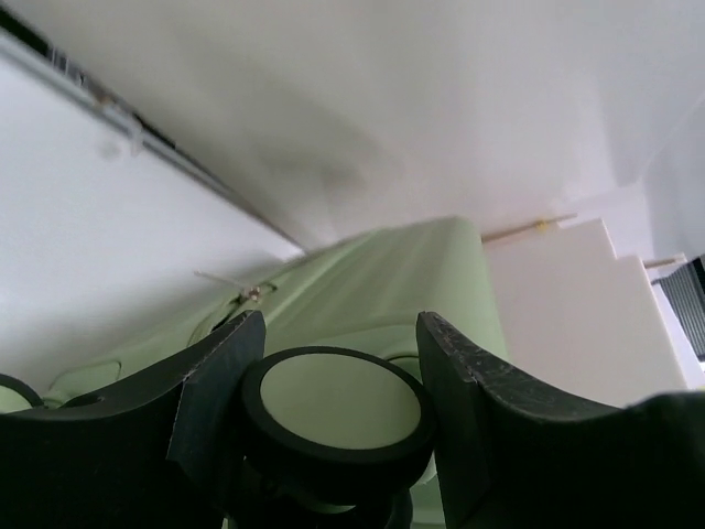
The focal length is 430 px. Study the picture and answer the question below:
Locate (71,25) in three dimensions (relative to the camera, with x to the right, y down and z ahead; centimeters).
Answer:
(-19.0, -16.3, 28.5)

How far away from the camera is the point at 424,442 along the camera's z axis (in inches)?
3.78

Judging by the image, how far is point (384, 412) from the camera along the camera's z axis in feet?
0.346

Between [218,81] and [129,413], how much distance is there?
34.7 cm

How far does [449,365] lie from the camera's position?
3.77 inches

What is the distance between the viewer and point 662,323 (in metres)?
0.695

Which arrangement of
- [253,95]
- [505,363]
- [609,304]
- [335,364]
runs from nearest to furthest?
[505,363] → [335,364] → [253,95] → [609,304]

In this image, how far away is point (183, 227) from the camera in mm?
396

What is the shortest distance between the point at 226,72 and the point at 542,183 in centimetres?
47.9

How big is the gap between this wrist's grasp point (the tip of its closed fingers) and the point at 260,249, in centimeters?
39.9

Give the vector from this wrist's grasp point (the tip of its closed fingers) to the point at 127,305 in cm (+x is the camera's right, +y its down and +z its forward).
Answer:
(-16.1, 0.9, 16.3)

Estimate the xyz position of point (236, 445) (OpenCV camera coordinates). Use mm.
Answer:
(-31, 45, 111)

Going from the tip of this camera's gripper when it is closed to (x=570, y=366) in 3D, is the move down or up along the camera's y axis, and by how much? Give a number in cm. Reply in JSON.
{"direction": "down", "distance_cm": 14.7}

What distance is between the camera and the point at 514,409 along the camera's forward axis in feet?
0.200

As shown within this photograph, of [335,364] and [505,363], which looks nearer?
[505,363]

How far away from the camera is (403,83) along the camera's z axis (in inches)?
15.18

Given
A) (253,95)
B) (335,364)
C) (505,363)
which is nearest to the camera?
(505,363)

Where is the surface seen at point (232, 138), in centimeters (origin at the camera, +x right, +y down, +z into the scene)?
(-12.0, -12.9, 42.0)

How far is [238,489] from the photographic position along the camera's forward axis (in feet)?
0.372

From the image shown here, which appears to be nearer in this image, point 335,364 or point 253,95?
point 335,364

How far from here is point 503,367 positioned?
0.092 meters

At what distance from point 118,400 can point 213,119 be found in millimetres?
366

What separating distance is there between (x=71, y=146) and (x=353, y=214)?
1.249 ft

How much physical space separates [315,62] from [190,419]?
0.330 metres

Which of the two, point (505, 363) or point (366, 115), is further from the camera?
point (366, 115)

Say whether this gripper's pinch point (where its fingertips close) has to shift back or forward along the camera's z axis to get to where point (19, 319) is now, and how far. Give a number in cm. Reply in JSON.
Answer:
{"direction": "forward", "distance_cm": 8.9}

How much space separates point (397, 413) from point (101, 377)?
0.210 meters
